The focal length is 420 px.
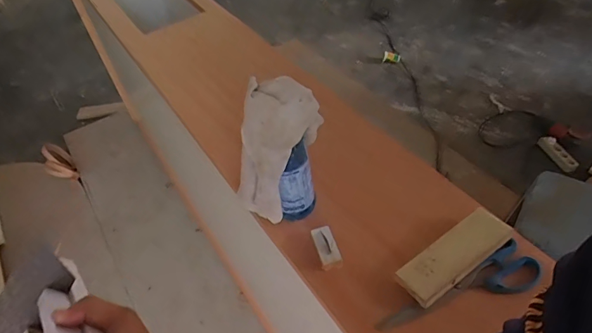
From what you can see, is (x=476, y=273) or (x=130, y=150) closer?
(x=476, y=273)

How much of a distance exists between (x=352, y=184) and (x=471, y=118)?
1.68 m

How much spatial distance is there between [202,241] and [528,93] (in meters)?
1.84

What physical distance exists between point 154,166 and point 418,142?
48.81 inches

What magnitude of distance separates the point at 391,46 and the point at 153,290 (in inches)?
70.69

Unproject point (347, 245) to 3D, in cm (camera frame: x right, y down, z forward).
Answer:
(6.7, 10.4, 55.2)

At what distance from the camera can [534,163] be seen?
1886 mm

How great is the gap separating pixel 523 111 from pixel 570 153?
0.29 m

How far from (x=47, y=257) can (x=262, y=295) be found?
1.18 metres

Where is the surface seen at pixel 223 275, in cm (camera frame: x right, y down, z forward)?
(-26.4, 39.7, 151.8)

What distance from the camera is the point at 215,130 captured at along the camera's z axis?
744 millimetres

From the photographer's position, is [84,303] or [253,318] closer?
[84,303]

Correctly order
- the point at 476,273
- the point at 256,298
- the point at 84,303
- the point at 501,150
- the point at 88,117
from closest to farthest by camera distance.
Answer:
the point at 84,303
the point at 476,273
the point at 256,298
the point at 501,150
the point at 88,117

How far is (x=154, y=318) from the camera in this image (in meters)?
1.56

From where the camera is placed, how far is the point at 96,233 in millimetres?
1912

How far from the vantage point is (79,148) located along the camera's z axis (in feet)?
6.64

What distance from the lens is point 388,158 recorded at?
2.198ft

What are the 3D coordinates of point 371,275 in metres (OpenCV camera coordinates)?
(0.094, 0.136, 0.520)

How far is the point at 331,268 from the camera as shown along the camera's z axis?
53.0 cm

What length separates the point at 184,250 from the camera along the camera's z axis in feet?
5.19

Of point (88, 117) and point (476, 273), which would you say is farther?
point (88, 117)

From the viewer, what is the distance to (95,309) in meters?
0.34

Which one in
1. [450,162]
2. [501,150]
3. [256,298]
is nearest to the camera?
[256,298]
